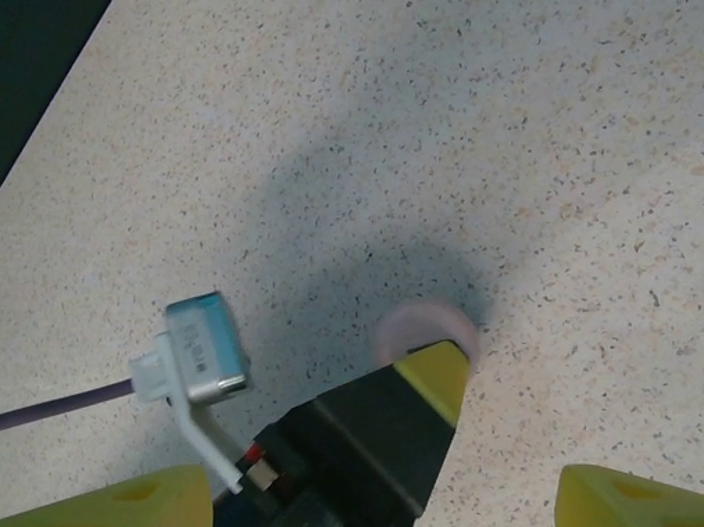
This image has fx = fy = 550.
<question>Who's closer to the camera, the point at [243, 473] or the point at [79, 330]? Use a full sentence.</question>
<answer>Of the two, the point at [243, 473] and the point at [79, 330], the one nearest the camera is the point at [243, 473].</answer>
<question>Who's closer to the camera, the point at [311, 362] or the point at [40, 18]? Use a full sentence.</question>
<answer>Of the two, the point at [311, 362] and the point at [40, 18], the one nearest the camera is the point at [311, 362].</answer>
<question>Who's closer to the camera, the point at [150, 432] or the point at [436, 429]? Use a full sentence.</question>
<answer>Of the two, the point at [150, 432] and the point at [436, 429], the one nearest the camera is the point at [436, 429].</answer>
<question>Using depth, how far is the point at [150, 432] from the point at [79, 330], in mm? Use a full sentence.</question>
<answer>The distance of the point at [150, 432] from the point at [79, 330] is about 131 millimeters.</answer>
